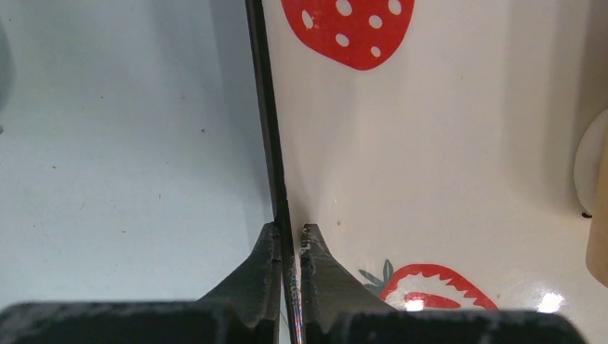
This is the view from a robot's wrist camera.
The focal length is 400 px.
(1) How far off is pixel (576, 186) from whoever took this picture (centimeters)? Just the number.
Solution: 15.6
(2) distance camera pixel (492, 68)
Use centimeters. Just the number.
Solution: 13.8
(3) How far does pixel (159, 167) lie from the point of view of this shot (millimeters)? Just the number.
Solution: 150
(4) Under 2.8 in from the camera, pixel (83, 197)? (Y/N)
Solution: N.
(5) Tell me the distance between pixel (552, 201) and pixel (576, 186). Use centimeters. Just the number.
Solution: 1.0
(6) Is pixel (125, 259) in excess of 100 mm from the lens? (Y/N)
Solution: Y.
